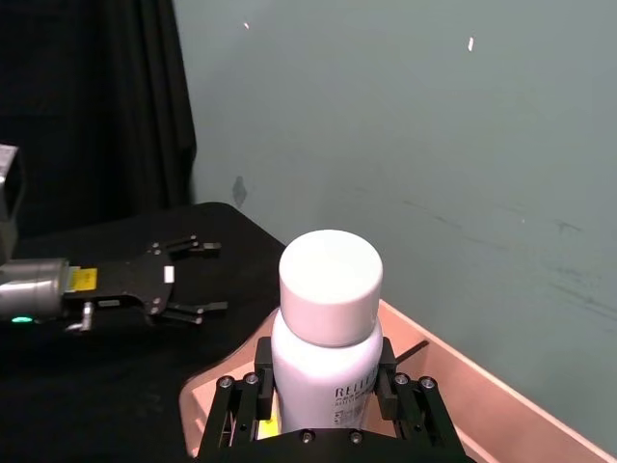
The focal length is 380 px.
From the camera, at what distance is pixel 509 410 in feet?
0.902

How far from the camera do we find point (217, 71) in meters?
0.787

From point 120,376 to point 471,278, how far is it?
416 mm

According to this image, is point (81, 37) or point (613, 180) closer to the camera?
point (613, 180)

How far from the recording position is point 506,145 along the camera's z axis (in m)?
0.363

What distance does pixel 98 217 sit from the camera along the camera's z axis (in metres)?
0.945

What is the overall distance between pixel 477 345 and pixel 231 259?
0.411 m

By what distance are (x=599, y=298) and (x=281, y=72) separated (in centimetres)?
52.1

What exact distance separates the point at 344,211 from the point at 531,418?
36.4cm

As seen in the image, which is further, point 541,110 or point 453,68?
point 453,68

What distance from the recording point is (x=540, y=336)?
0.379 metres

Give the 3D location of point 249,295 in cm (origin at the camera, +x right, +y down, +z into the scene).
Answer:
(-8.6, 9.8, 58.2)

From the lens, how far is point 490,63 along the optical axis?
35.6 centimetres

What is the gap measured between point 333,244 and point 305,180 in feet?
1.683

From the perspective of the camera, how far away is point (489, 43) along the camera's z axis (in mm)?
353

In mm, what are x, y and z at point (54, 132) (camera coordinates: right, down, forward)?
(-543, -214, 813)

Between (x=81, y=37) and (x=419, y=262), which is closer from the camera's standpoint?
(x=419, y=262)

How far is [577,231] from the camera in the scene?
1.088 ft

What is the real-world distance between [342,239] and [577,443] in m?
0.237

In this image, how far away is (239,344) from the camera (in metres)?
0.490

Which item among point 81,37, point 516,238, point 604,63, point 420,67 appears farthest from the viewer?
point 81,37

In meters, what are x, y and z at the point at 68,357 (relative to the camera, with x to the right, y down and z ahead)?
(-0.286, 0.152, 0.454)

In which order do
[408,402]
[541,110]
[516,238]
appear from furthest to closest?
[516,238], [541,110], [408,402]
